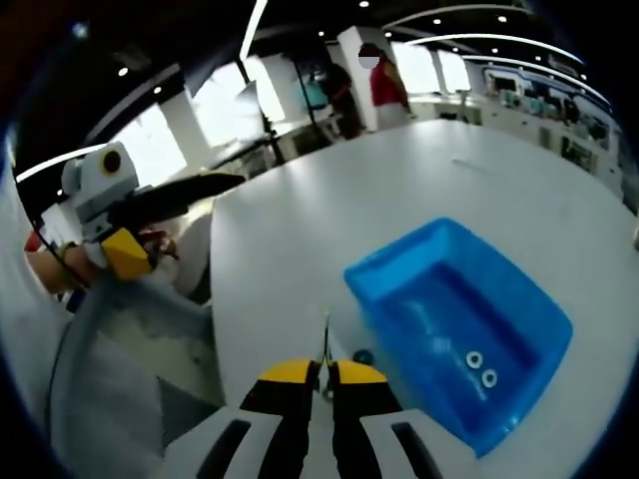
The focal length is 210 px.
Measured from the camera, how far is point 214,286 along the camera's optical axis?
28.9cm

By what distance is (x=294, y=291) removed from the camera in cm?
24.1

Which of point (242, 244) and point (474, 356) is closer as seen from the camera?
point (474, 356)

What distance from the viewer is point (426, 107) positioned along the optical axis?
6.721ft

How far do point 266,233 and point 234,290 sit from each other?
12.8 centimetres

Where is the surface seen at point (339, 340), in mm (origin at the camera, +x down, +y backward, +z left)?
(76, -181, -16)

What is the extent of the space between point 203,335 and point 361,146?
26.84 inches

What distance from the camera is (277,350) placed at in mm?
188

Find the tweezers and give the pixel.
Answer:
(325, 343)

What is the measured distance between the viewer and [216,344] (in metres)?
0.208

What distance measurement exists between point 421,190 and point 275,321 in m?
0.315

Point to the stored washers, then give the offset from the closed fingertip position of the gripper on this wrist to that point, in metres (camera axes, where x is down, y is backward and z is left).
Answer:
(474, 360), offset (0.022, 0.003, -0.119)

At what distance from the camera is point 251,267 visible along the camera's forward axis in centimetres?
29.7

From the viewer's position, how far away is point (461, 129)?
620 mm

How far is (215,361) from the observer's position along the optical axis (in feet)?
0.675

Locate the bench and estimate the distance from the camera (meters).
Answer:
[270,249], 0.318 meters

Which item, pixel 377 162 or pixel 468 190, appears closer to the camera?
pixel 468 190

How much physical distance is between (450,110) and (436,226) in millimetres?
2862

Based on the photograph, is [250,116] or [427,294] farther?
[250,116]

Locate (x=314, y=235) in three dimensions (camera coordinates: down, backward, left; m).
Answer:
(-0.032, -0.313, 0.012)

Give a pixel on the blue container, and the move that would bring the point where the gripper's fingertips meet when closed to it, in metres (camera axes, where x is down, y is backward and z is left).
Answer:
[430, 290], offset (-0.028, -0.061, -0.102)
